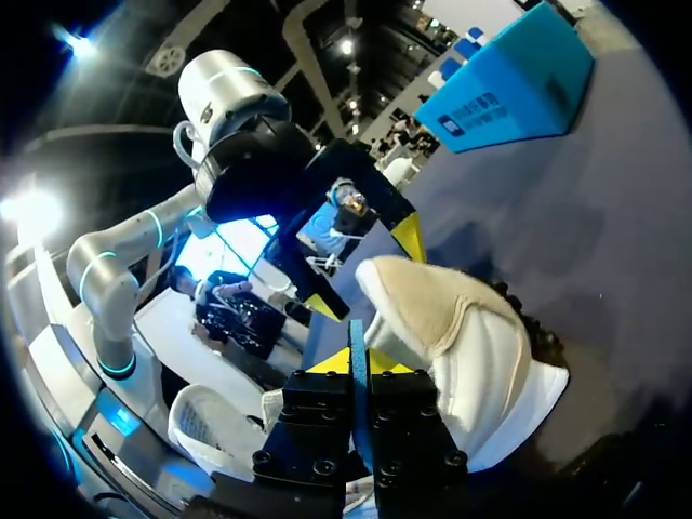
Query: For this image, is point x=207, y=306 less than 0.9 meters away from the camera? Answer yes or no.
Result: no
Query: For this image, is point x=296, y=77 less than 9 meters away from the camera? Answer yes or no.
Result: yes
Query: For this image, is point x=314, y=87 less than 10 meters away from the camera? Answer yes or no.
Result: yes
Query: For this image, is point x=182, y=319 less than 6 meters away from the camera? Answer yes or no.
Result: yes
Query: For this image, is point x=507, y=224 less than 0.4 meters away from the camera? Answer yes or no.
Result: yes
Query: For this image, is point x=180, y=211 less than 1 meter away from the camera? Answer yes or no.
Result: yes
